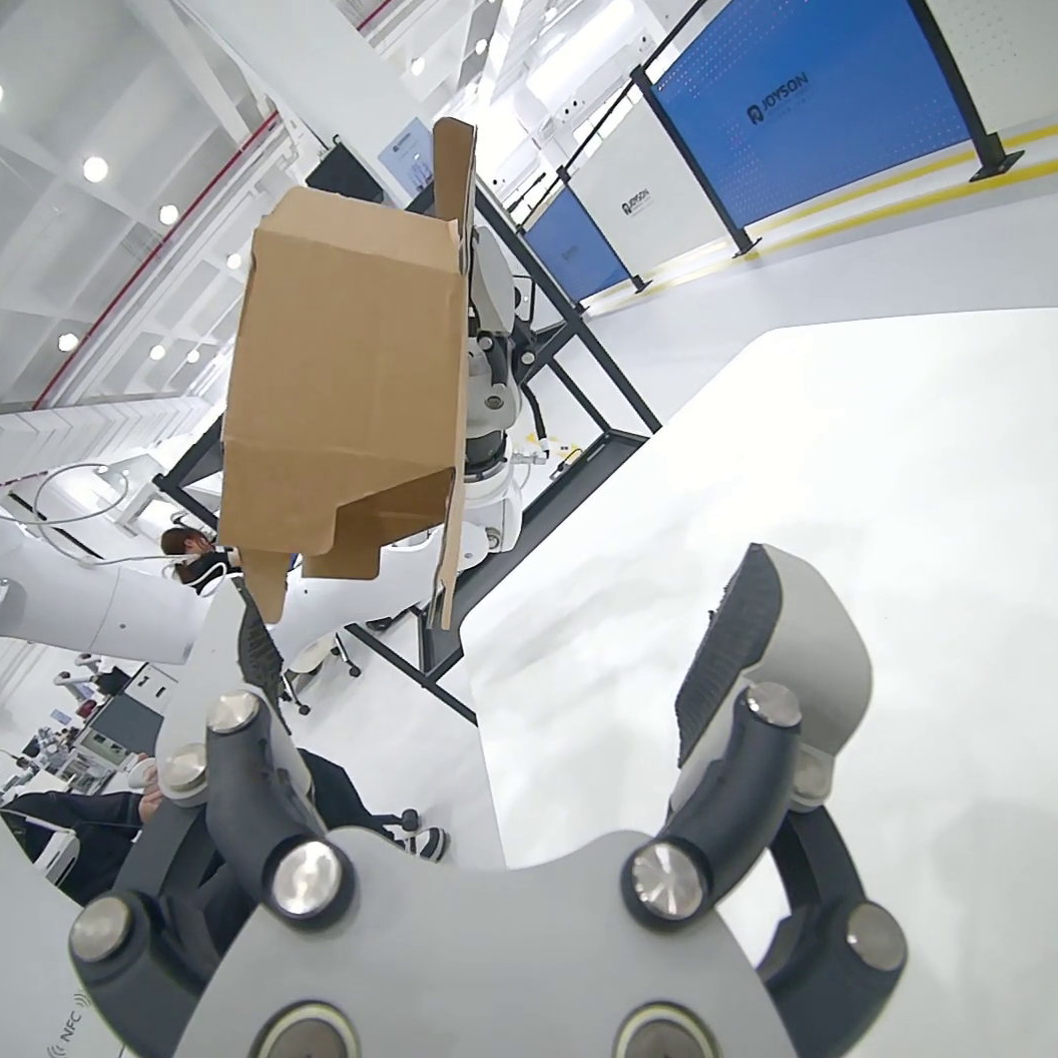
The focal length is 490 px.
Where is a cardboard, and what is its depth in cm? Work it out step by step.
Position in the image: (344, 435)
Endpoints: (227, 402), (464, 412)
Size in the image = sqrt((464 - 227)^2 + (412 - 402)^2) = 237 px
True size ≈ 7.7 cm
Distance = focal length * true size / size in the image = 490 * 7.7 / 237 = 15.9 cm
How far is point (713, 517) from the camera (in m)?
0.46
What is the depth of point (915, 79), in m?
1.52
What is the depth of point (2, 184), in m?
2.99
